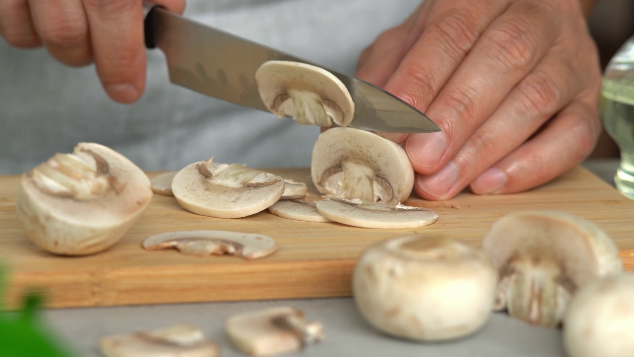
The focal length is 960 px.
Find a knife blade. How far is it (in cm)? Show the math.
Location: (239, 65)
Opposite edges: (146, 35), (437, 129)
Apparent size = √((437 − 146)² + (129 − 35)²) = 306 px
Physical size ≈ 13.5 cm
Distance = focal length × physical size / apparent size = 960 × 13.5 / 306 = 42.4 cm
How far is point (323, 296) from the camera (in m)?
0.32
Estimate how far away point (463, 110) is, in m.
0.40
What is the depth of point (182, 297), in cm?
31.4
